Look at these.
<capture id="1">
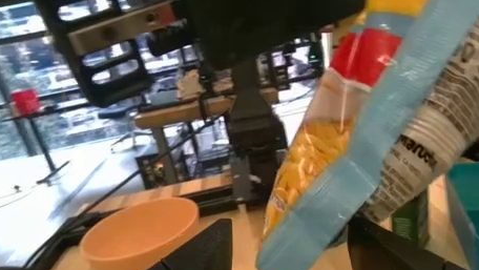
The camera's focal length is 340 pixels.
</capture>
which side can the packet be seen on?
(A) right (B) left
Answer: A
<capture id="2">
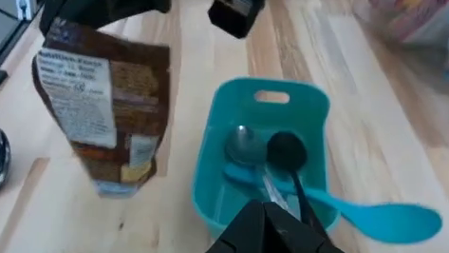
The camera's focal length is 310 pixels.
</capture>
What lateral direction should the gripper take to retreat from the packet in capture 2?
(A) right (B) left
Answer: A
